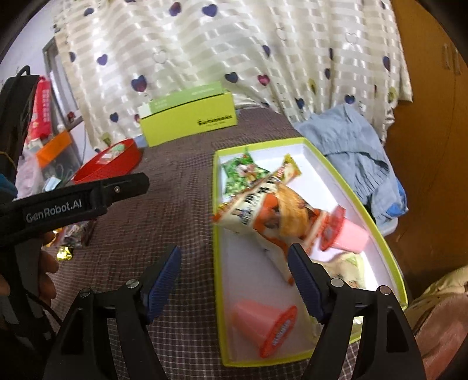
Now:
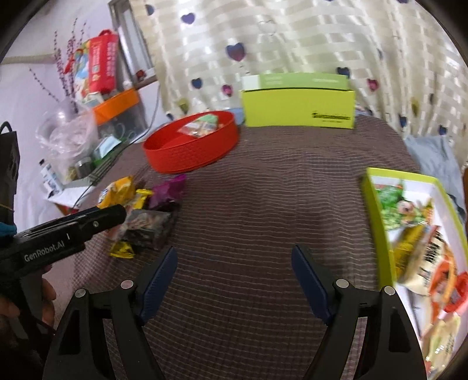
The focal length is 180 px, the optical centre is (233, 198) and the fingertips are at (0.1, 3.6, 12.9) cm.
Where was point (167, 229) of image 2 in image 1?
[88, 231]
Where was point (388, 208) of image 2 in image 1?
[231, 176]
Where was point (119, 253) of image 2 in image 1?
[63, 256]
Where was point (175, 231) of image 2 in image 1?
[94, 232]
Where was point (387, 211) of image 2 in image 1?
[230, 179]
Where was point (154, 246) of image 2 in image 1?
[81, 244]
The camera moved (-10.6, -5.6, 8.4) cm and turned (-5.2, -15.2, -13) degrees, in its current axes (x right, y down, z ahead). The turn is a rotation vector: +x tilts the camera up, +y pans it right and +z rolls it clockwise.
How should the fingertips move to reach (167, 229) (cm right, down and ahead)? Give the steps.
Match in image 1: (88, 231)
Lens distortion: noticeable, but triangulation still works here
With the camera's turn undone = (88, 231) rotated by (5.2, 15.2, 13) degrees = (153, 187)
Parallax in y = 187 - 229 = -42 px
Pixels from centre = 187 - 198 = -11 px
Depth = (focal length * move down - pixels from centre * move ahead) / parallax = (180 * (-5.6) - (-11) * 8.4) / (-42) = (-1008 - (-92.4)) / (-42) = -915.6 / (-42) = 21.8 cm
Right of the camera: about -8.5 cm
Down from the camera: about 3.9 cm
Offset = (right, down, depth) - fingertips = (-8.5, 3.9, 21.8) - (0.1, 3.6, 12.9) = (-8.6, 0.3, 8.9) cm
Is that point where the fingertips would close? no
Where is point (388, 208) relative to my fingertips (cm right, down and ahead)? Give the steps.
Match in image 1: (231, 176)
Lens distortion: too large to triangulate
Estimated depth: about 14.8 cm
Right of the camera: about 17.6 cm
Down from the camera: about 1.2 cm
Offset = (right, down, depth) - fingertips = (17.6, 1.2, 14.8) - (0.1, 3.6, 12.9) = (17.5, -2.4, 1.9) cm
Is that point where the fingertips would close? no
